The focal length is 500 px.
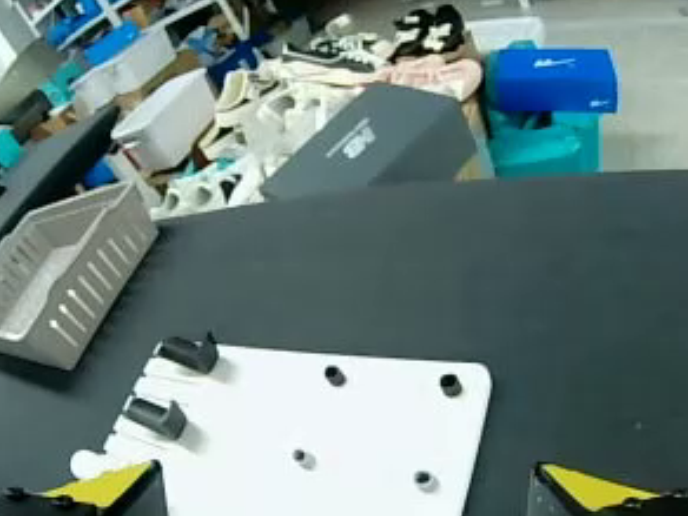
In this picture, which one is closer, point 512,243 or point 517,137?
point 512,243

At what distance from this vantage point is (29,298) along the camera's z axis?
0.69 m

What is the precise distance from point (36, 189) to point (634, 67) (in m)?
2.29

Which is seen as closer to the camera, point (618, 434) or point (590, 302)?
point (618, 434)

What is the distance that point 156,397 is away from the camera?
386 millimetres

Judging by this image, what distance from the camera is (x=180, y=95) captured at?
176.1cm

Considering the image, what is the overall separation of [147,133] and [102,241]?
126.9cm

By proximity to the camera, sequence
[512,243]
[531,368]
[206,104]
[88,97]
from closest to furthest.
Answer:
[531,368], [512,243], [206,104], [88,97]

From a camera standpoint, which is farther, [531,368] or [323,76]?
[323,76]

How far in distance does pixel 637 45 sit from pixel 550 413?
232.4cm

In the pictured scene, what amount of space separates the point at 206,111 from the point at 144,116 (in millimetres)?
264

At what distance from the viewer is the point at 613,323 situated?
0.28m

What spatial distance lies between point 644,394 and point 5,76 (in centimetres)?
460.5

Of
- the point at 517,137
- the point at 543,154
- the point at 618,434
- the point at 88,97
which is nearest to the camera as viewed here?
the point at 618,434

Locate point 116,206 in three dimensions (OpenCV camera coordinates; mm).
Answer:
(-267, -64, 542)

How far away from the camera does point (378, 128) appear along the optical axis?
82.0 centimetres

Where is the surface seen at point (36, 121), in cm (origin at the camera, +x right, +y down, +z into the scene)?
(-229.9, -105.9, 312.5)

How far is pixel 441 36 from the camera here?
3.837 feet

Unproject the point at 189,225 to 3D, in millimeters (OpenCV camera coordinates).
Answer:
(-190, -42, 593)

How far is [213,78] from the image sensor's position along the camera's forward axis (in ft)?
9.89

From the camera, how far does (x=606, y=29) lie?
2081 mm

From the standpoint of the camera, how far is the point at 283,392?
336mm

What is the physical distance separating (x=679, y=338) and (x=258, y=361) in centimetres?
29.4
